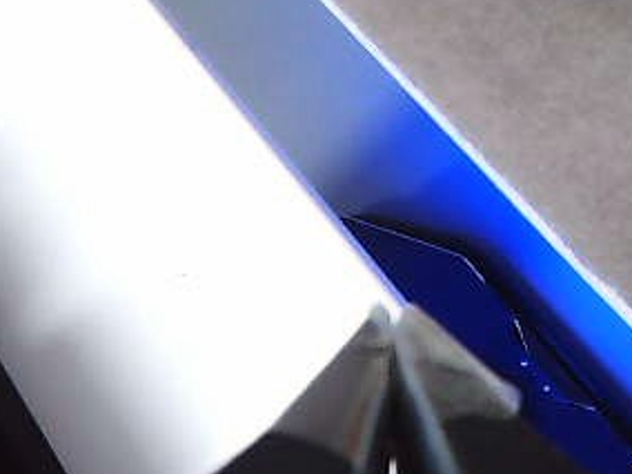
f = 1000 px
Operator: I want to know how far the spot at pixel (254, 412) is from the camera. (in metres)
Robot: around 0.35 metres
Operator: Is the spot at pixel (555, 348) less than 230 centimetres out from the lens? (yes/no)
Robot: yes
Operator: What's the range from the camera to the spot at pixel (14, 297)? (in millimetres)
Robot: around 392 millimetres
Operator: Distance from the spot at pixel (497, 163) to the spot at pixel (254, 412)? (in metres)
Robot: around 0.12 metres
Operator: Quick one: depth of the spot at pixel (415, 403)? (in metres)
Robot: around 0.11 metres
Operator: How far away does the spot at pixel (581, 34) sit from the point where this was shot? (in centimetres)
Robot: around 33 centimetres
